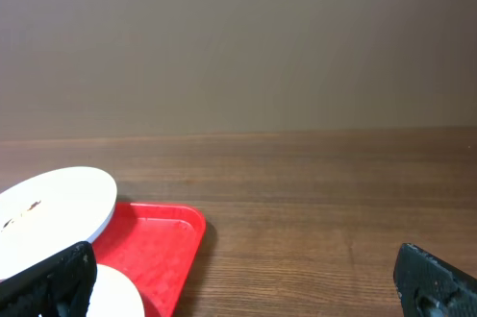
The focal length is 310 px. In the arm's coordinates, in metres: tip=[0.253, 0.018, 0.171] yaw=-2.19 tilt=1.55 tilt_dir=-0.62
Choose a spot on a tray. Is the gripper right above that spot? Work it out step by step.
Tray: pixel (166, 235)
Where the gripper would land: below the picture
Error right in the picture ≈ -0.108 m
Error up in the picture ≈ 0.212 m
Picture right, in the arm's axes = (cos(yaw), sin(yaw)) = (cos(-2.19), sin(-2.19)) = (-0.580, -0.814)
Picture up, in the arm's axes = (-sin(yaw), cos(yaw)) = (0.814, -0.580)
Move = error right × picture right + error up × picture up = -0.108 × (-0.580, -0.814) + 0.212 × (0.814, -0.580) = (0.235, -0.035) m
Goal = tip + move = (0.253, 0.018) + (0.235, -0.035) = (0.488, -0.017) m
Distance to move = √(0.235² + (-0.035)²) = 0.238 m
Lined up (within 0.02 m)? 0.238 ≥ 0.02, so no
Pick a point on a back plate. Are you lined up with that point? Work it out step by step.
Back plate: pixel (32, 222)
Where the gripper would land: below the picture
Error right in the picture ≈ -0.294 m
Error up in the picture ≈ 0.246 m
Picture right, in the arm's axes = (cos(yaw), sin(yaw)) = (cos(-2.19), sin(-2.19)) = (-0.580, -0.814)
Picture up, in the arm's axes = (-sin(yaw), cos(yaw)) = (0.814, -0.580)
Move = error right × picture right + error up × picture up = -0.294 × (-0.580, -0.814) + 0.246 × (0.814, -0.580) = (0.371, 0.097) m
Goal = tip + move = (0.253, 0.018) + (0.371, 0.097) = (0.624, 0.115) m
Distance to move = √(0.371² + 0.097²) = 0.383 m
Lined up (within 0.02 m)? 0.383 ≥ 0.02, so no
